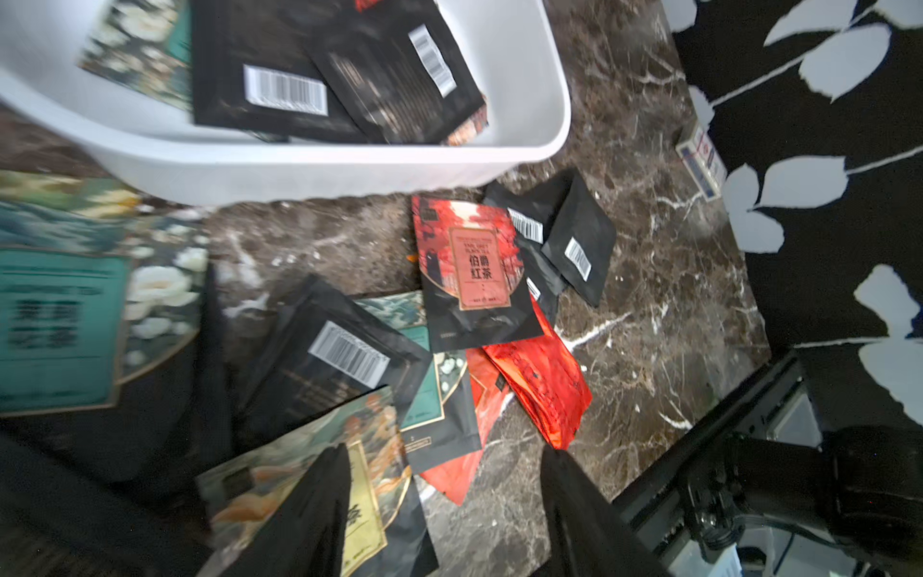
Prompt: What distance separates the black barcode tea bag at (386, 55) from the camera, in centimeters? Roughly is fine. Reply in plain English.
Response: The camera is 19 cm from the black barcode tea bag at (386, 55).

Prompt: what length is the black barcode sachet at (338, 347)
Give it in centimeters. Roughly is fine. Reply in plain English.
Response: Approximately 4 cm.

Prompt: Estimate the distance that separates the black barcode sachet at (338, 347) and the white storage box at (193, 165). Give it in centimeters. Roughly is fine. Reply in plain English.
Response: ~9 cm

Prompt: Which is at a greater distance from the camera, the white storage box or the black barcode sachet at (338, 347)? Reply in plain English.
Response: Farther: the black barcode sachet

